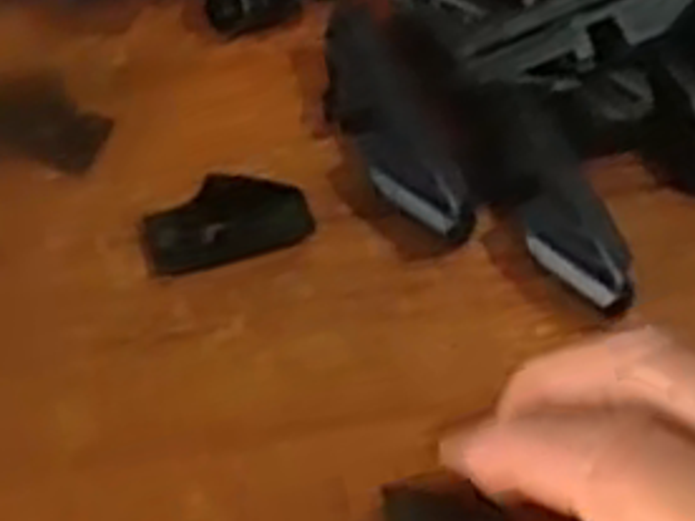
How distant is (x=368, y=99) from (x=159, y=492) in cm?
12.3

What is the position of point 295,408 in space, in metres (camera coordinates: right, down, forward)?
(-0.012, 0.035, 0.376)

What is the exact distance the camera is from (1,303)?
38.8 centimetres

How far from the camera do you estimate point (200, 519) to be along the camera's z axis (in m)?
0.357

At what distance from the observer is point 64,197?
40.7 cm

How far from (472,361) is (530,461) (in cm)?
5.6

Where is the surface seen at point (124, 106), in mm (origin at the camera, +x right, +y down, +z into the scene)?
(-59, -41, 422)

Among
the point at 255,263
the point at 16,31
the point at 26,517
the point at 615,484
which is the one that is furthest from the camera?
the point at 16,31

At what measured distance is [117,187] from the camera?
40.8 centimetres

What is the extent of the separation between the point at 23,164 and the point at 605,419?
0.549 ft

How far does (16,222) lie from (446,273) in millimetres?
110

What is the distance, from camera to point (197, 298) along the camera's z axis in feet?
1.281

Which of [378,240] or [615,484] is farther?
[378,240]

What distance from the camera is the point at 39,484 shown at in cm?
36.1

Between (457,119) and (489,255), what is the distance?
0.127 feet

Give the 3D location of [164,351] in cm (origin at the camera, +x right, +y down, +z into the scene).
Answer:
(-4.4, 2.2, 38.2)

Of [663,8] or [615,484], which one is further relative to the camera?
[663,8]

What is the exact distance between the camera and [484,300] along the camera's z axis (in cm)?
40.5

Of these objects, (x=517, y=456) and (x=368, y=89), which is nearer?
(x=517, y=456)

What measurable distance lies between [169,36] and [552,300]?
12.8cm

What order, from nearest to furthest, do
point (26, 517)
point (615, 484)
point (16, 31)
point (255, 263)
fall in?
point (615, 484), point (26, 517), point (255, 263), point (16, 31)

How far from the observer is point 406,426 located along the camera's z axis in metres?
0.375

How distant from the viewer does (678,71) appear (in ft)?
1.395
